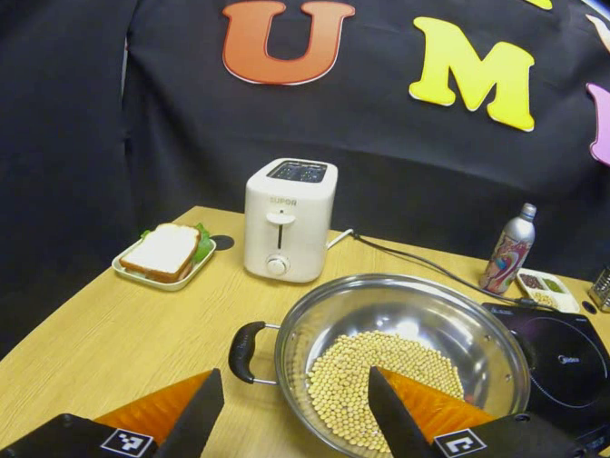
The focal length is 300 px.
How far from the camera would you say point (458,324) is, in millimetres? It's roughly 299 mm from the lens.
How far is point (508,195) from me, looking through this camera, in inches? Point (508,195) sits about 23.9 in away.
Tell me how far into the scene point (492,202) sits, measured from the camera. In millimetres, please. Around 622 mm.
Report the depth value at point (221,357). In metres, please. Roughly 0.276 m.
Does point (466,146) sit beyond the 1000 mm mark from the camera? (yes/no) no
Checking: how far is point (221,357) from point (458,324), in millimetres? Roughly 281 mm in a straight line.
